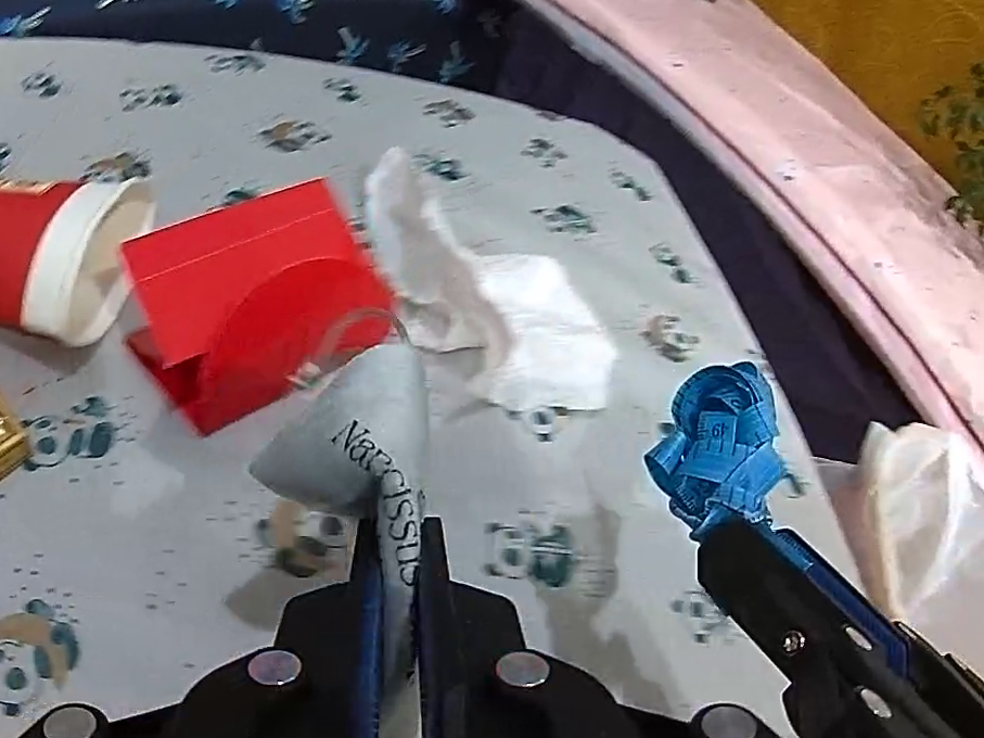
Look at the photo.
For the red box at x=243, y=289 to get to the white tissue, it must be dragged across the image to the right.
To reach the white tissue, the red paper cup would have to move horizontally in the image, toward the right.
